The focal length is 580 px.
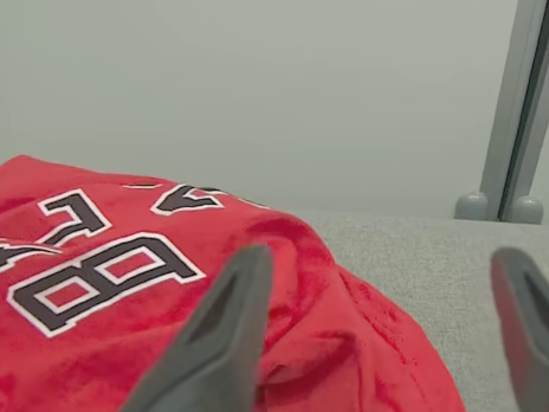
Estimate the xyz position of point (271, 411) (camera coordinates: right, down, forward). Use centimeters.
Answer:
(-0.1, 7.7, 22.1)

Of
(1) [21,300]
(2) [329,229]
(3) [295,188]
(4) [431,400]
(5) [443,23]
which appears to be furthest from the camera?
(3) [295,188]

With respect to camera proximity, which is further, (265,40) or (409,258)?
(265,40)

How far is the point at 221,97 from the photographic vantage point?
27.19 inches

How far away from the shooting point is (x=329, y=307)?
0.738 ft

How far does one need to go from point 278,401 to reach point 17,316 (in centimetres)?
11.1

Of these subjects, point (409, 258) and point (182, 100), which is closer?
point (409, 258)

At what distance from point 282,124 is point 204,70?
10.3 cm

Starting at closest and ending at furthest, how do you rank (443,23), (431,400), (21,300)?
(431,400), (21,300), (443,23)

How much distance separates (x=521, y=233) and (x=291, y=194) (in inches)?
15.23

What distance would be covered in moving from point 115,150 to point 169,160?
0.209 ft

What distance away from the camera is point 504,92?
62.9 centimetres

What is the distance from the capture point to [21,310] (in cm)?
25.2

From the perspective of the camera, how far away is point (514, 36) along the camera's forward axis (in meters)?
0.600

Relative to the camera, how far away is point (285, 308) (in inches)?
9.38

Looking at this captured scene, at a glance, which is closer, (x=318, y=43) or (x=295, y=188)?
(x=318, y=43)

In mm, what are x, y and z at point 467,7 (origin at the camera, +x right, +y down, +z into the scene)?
(203, -212, 594)

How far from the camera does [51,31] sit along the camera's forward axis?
688 millimetres

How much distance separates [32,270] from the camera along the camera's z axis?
254 mm

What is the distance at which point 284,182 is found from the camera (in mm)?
730

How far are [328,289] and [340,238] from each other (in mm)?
115

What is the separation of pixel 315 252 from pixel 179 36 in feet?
1.450

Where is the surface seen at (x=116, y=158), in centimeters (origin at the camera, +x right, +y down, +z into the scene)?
(-18.4, -5.7, 75.0)
